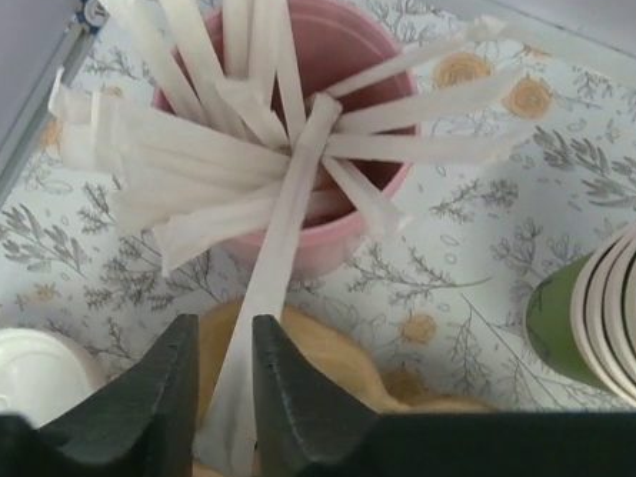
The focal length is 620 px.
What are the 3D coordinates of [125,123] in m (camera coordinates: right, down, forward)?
(-0.060, -0.036, 0.184)

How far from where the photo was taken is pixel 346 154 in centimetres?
25.3

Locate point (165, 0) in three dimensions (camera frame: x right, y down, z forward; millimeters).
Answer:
(-56, -87, 219)

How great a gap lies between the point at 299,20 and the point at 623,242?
0.163m

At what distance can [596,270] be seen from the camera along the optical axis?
0.282 m

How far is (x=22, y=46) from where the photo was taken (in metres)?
0.399

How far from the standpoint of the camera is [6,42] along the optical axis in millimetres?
382

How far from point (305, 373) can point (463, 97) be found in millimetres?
140

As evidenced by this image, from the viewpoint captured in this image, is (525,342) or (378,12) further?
(378,12)

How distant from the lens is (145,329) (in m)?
0.379

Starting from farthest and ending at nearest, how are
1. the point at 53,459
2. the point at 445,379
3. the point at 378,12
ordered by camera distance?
the point at 378,12 → the point at 445,379 → the point at 53,459

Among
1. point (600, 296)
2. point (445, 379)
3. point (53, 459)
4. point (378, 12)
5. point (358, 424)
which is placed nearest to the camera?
point (53, 459)

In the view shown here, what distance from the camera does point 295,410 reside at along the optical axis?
8.6 centimetres

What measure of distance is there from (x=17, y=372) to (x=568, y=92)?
1.246ft

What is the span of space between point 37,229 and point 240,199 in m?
0.229

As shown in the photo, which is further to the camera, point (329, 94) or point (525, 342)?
point (525, 342)

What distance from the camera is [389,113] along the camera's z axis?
240 mm

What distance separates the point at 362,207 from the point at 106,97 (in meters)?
0.103

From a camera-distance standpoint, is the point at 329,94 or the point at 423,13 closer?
the point at 329,94

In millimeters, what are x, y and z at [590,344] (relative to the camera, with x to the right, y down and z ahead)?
(117, 46, 282)

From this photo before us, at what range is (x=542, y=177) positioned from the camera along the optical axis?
0.403m

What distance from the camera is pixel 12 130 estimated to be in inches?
16.10

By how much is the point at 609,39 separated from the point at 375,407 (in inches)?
11.27
